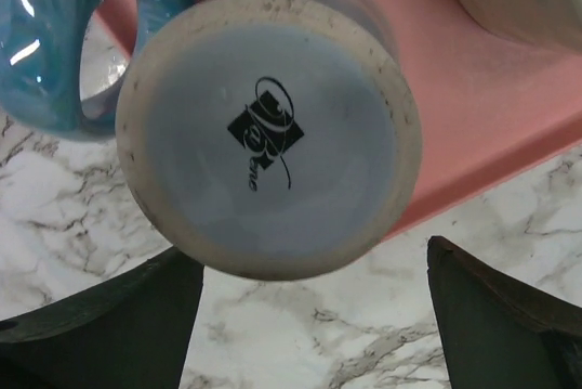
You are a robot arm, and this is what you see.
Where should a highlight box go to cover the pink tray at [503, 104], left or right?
right
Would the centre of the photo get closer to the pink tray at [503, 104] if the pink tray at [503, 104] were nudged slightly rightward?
no
